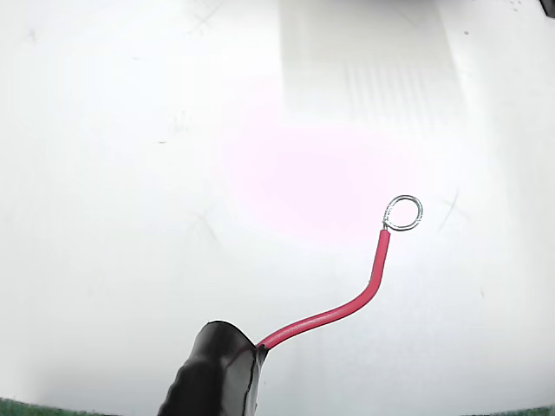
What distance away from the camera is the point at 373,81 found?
0.939 ft

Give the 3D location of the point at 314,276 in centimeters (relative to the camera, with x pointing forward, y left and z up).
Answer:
(24.2, -0.8, -2.7)

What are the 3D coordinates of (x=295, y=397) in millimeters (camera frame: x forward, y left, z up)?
(221, -1, -72)

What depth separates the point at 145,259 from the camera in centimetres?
24.3

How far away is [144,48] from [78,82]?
0.04m

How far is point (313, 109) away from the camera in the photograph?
27.8cm

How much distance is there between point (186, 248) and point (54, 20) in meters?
0.17

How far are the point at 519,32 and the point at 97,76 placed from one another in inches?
9.26

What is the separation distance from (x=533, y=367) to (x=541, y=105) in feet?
0.45

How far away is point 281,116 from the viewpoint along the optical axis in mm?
276

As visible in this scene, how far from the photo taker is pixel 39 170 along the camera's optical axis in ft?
0.86

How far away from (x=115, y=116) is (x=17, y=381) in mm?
135

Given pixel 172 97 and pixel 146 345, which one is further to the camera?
pixel 172 97

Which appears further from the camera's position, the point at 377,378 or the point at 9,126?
the point at 9,126

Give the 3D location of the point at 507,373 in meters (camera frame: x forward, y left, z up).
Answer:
(0.226, -0.089, -0.068)

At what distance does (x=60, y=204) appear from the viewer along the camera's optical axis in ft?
0.83

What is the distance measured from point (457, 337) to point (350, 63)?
0.14 meters

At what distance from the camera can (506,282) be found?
0.797 ft

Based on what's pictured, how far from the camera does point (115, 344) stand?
22.7cm

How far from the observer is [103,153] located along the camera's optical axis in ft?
0.87

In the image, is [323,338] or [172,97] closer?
[323,338]
